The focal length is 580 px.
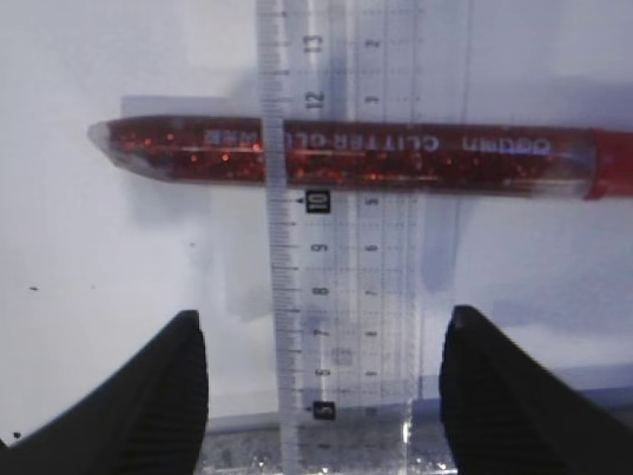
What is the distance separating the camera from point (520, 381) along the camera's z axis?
8.8cm

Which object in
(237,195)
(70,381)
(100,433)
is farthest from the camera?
(70,381)

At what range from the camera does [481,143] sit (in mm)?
113

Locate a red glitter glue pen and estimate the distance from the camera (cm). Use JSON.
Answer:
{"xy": [417, 157], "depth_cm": 11.4}

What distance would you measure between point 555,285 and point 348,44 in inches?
2.80

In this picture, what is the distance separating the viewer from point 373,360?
0.458 ft

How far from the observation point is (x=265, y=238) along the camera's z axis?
136 mm

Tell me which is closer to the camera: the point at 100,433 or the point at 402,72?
the point at 100,433

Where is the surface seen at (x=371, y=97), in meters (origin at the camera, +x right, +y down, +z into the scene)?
(0.011, -0.028, 0.115)

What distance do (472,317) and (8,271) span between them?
0.113 meters

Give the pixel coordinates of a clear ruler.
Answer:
(349, 178)

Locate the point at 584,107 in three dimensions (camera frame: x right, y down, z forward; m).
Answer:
(0.054, -0.026, 0.116)

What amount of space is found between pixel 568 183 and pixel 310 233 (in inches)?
2.10

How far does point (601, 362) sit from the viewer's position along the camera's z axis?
0.138 metres

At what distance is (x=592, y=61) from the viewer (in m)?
0.112

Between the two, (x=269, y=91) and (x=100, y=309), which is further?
(x=100, y=309)

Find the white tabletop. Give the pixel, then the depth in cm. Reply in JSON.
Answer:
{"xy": [64, 59], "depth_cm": 12.5}

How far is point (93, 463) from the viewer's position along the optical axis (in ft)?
0.229

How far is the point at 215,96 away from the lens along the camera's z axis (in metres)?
0.124

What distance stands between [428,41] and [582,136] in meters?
0.036
